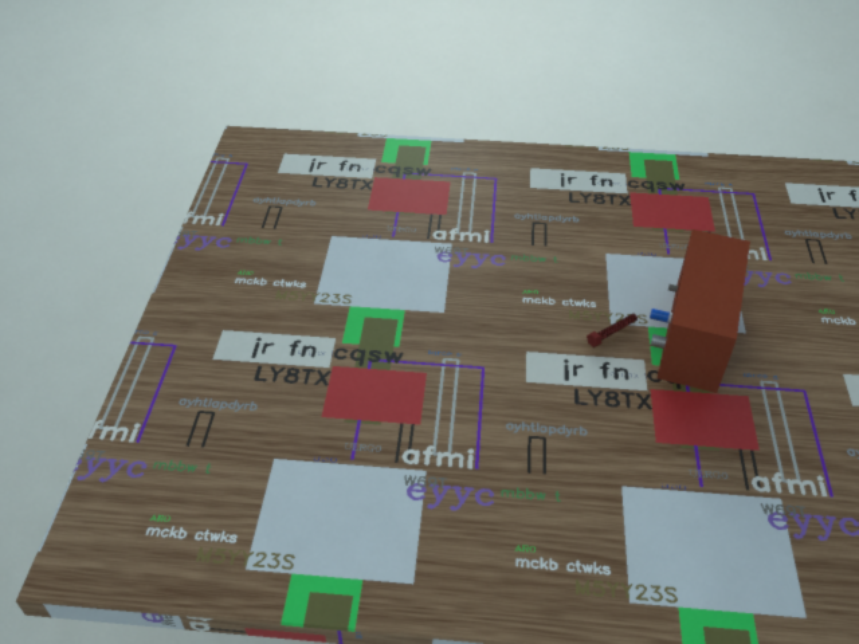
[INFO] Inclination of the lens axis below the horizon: 46 deg
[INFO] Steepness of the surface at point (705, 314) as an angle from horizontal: 0 deg
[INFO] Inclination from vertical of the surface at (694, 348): 0 deg
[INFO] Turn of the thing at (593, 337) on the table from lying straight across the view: 35 deg
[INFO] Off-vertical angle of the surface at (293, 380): 90 deg
